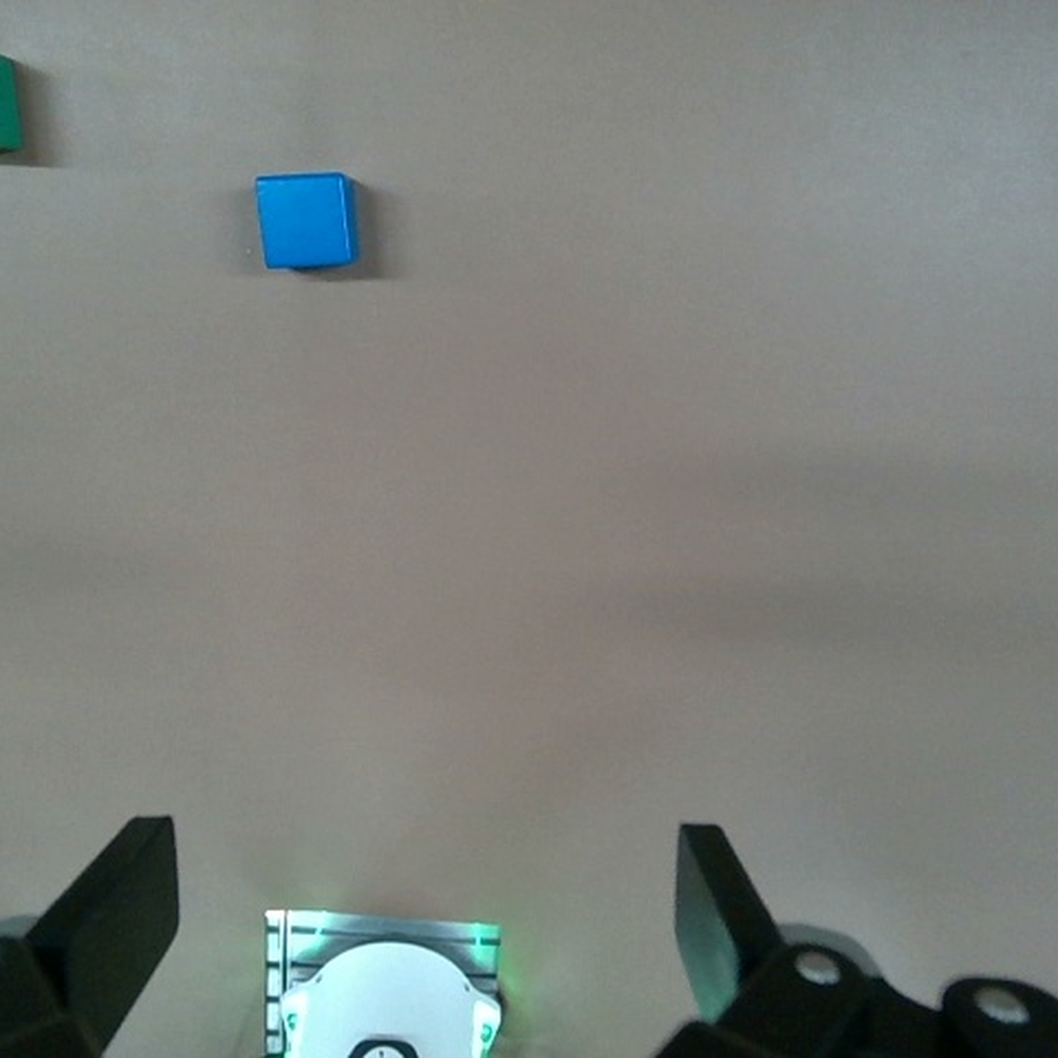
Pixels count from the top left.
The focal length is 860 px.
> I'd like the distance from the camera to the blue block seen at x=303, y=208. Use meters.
0.478 m
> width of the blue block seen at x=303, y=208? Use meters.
0.054 m
